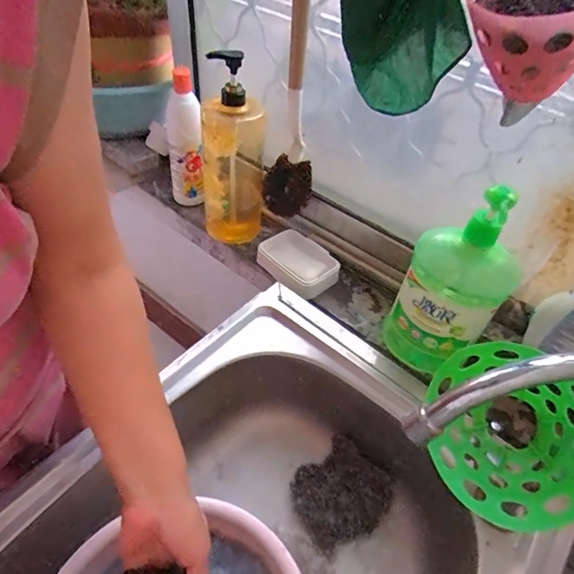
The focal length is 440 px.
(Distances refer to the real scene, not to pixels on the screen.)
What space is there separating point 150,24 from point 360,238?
0.52 meters

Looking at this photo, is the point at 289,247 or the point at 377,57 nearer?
the point at 377,57

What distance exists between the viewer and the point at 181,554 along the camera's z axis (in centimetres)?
38.7

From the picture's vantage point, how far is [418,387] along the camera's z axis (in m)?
0.57

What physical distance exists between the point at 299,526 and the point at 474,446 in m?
0.29

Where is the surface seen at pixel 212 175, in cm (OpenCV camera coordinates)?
(-11.4, -17.0, 66.7)

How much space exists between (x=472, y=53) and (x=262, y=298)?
0.41 m

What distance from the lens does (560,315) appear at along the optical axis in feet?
1.65

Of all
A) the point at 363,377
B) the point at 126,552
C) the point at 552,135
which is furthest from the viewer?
the point at 363,377

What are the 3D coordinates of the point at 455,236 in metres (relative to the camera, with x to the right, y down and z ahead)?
(0.198, -0.059, 0.515)

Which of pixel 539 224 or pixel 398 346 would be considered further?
pixel 398 346

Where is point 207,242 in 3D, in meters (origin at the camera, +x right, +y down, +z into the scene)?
(-0.142, -0.079, 0.786)

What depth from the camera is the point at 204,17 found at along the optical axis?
83.4 centimetres

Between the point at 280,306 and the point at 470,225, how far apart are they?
0.28m

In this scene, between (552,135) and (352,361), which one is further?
(352,361)

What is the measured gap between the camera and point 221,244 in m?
0.76

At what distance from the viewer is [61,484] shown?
1.511ft

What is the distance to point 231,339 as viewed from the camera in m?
0.59

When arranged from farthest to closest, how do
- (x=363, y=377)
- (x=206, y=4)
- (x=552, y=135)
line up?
(x=206, y=4), (x=363, y=377), (x=552, y=135)

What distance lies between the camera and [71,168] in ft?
1.06

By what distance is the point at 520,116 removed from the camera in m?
0.42

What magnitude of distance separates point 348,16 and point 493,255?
0.30 metres

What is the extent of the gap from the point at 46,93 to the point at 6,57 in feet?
0.09
